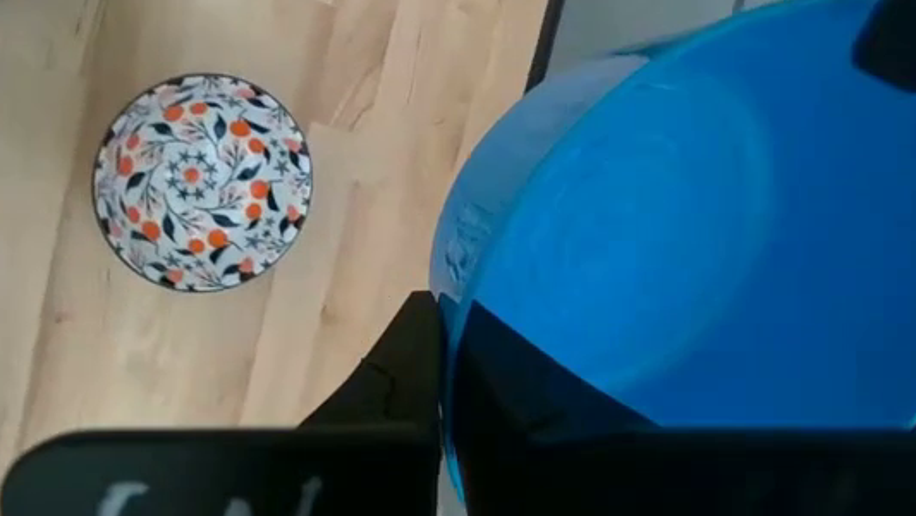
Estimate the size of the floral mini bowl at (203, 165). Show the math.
Physical span ≈ 11.8 cm
Opposite edges: (93, 183), (311, 183)
Apparent span = 311 − 93 = 218 px
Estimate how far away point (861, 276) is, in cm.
13.2
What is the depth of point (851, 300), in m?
0.135
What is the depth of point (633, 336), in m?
0.153
